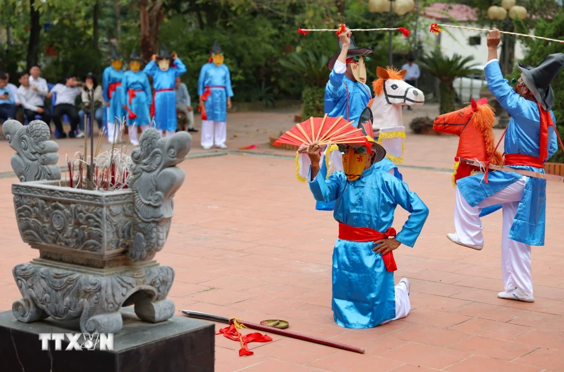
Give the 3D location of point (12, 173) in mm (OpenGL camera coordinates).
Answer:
(-4059, 182, -11586)

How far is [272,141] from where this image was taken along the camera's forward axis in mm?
15203

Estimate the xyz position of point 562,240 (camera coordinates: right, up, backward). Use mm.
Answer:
(2749, -540, -7562)

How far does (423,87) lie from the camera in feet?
93.0

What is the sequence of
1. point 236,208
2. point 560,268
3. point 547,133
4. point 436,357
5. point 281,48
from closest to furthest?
point 436,357, point 547,133, point 560,268, point 236,208, point 281,48

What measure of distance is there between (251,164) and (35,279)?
9.22 meters

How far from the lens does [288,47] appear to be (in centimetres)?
2472

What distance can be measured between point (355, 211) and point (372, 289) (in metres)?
0.52

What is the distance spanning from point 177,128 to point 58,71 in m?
5.94

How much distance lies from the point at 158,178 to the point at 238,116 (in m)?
19.1

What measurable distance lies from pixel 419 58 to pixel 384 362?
2464 centimetres

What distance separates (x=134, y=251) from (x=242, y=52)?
2067 centimetres

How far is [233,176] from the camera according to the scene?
459 inches

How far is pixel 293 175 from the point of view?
38.7 ft

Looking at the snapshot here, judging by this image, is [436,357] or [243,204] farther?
[243,204]

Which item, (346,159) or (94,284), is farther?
(346,159)

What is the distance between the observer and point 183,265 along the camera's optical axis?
6500mm

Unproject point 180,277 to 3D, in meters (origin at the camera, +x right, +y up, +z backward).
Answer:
(-0.80, -0.73, -6.10)

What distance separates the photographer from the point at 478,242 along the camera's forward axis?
575cm

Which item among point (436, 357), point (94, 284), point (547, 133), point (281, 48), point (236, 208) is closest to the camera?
point (94, 284)

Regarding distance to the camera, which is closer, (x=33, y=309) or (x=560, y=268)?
(x=33, y=309)

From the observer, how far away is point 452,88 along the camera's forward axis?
18484 mm

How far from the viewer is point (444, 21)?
125ft
